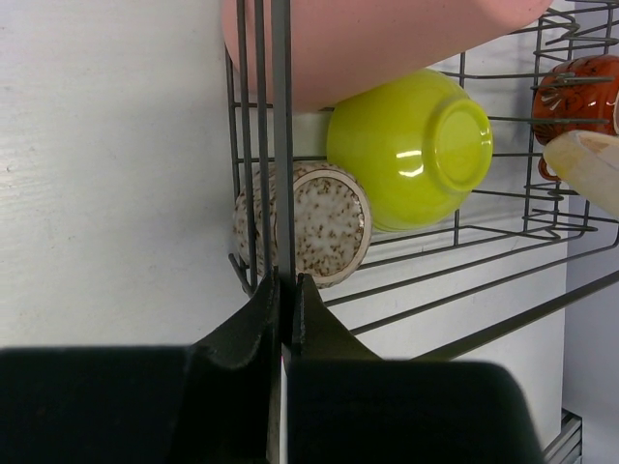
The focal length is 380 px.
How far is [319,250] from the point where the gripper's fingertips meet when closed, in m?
0.049

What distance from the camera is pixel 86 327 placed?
0.200 metres

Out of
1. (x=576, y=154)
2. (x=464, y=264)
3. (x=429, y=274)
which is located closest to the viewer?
(x=576, y=154)

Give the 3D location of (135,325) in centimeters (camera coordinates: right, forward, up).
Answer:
(-9.8, 21.3, -5.2)

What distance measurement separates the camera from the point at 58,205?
18.5 cm

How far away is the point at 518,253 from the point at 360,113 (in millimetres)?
305

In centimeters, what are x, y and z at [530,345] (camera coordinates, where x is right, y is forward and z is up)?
(27.8, 46.9, -13.9)

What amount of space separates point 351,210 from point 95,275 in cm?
14.0

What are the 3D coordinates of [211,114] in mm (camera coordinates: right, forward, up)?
(-56, 217, 69)

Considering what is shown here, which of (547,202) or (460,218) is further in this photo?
(547,202)

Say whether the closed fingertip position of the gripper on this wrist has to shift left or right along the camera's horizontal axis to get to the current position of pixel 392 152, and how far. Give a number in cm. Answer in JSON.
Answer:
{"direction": "right", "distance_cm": 5.2}

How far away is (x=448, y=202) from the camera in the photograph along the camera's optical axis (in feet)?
0.751

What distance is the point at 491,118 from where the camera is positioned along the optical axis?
346mm

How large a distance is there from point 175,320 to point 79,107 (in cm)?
12.5

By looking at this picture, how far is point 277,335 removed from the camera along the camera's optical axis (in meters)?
0.085

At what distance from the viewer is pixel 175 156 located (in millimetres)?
210

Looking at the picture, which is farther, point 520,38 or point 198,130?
point 520,38

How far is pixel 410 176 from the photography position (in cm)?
21.3

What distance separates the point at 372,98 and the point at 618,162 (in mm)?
122

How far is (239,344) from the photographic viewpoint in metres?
0.079

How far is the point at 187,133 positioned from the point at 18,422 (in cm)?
20.1

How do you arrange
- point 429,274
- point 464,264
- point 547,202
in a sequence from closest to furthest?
point 429,274 → point 464,264 → point 547,202

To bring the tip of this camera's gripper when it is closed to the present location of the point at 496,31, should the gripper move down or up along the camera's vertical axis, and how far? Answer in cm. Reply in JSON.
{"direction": "up", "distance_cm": 8.2}

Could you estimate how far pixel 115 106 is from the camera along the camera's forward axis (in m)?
0.191

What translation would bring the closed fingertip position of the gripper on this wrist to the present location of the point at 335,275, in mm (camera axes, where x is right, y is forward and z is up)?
(20, 49, -4)

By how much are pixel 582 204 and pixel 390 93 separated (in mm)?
417

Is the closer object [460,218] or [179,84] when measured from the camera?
[179,84]
